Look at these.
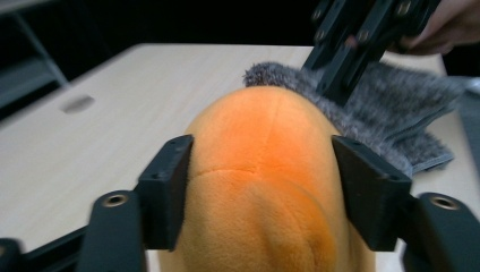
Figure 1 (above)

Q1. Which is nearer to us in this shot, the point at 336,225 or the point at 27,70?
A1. point at 336,225

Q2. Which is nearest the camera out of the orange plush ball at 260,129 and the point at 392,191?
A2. point at 392,191

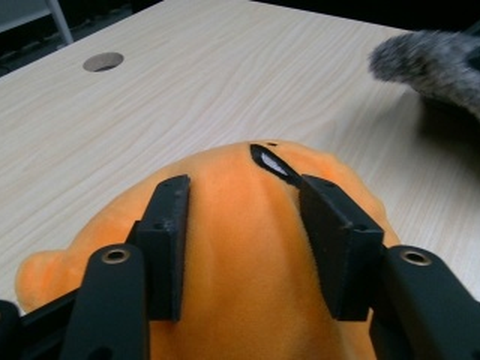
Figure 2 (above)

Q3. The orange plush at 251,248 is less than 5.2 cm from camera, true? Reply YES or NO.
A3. NO.

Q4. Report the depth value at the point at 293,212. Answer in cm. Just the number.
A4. 9.8

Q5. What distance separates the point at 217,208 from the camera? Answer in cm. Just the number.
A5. 9.7

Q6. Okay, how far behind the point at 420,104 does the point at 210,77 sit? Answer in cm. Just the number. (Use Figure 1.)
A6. 23.3

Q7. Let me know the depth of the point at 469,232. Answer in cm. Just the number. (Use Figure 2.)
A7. 21.1

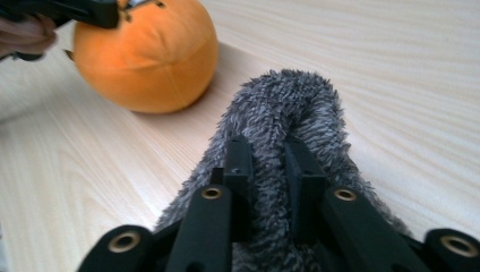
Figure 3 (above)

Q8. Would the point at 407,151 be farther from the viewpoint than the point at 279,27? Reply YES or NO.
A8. NO.

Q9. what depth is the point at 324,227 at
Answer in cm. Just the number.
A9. 6.6

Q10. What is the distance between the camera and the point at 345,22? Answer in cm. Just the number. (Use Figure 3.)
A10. 27.2

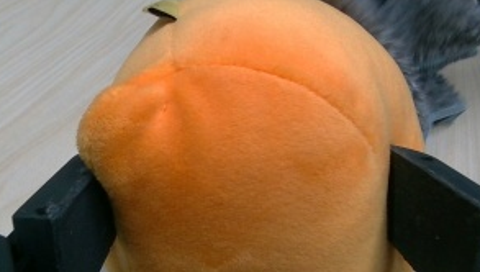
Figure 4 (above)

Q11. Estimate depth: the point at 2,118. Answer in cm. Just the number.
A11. 21.2

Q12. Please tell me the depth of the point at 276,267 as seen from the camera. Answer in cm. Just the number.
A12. 7.3

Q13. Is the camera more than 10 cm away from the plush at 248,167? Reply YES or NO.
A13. NO.

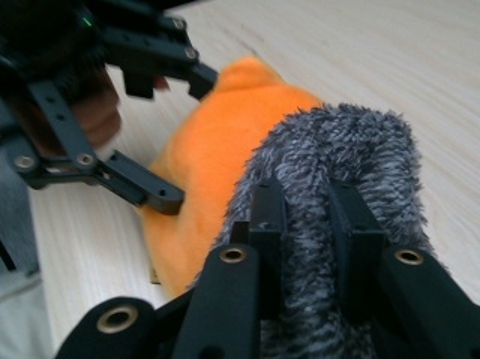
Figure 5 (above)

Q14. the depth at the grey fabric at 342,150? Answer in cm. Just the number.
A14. 10.1

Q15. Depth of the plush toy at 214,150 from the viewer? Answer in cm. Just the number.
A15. 15.0

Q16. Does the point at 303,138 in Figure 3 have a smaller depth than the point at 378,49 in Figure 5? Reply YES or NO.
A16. YES.

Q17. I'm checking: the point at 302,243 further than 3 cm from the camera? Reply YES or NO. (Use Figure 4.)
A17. YES.

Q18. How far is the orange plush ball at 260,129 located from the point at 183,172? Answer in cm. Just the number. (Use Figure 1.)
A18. 3.1

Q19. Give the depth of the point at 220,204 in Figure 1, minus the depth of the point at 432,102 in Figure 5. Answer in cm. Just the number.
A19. -21.4

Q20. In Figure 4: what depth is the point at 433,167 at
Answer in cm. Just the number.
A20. 7.9

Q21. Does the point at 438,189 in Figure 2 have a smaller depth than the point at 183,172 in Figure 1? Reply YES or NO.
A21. NO.

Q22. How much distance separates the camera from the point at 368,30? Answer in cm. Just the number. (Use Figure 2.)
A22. 41.2

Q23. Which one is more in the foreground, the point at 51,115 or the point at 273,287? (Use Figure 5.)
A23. point at 273,287

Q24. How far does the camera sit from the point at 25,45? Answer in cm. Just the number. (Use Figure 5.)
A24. 15.7

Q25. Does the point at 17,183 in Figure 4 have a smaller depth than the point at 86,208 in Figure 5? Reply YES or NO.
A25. YES.

